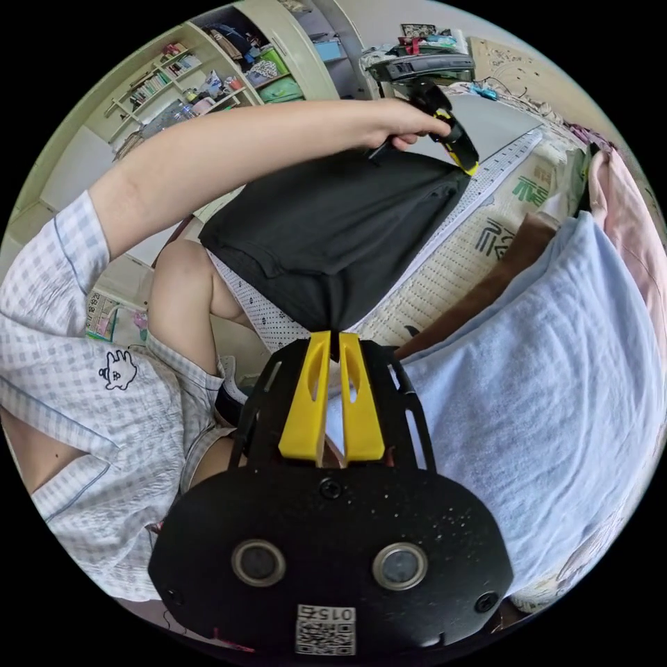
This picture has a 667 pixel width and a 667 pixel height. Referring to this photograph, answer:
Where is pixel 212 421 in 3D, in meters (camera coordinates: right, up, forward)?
(-0.329, -0.232, 0.453)

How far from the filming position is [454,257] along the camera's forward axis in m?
0.210

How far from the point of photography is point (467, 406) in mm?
117

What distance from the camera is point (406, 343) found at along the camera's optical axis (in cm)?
20.5

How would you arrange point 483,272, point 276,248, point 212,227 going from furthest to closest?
point 212,227
point 276,248
point 483,272

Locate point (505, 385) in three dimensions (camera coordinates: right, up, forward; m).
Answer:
(0.122, -0.034, 0.103)

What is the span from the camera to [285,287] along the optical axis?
254mm

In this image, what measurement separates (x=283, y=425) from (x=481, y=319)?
19.1 cm

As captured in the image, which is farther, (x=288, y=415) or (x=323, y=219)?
(x=323, y=219)

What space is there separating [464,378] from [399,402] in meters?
0.089

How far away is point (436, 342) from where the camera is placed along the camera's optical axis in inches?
7.41

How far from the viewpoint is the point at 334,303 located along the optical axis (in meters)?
0.224

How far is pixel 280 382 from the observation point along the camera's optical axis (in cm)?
8.3

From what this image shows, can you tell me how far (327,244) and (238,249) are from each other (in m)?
0.180

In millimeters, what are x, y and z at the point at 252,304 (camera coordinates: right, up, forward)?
(-130, 53, 303)

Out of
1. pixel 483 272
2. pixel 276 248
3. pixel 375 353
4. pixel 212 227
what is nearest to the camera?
pixel 375 353

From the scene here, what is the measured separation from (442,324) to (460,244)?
121 mm

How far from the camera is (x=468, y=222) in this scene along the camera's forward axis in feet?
0.695

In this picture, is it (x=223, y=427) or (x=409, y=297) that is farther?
(x=223, y=427)

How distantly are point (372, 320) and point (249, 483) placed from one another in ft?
0.704

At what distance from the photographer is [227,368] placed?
1.994ft

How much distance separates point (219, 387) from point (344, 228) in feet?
1.769

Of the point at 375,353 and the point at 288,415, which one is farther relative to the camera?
the point at 375,353
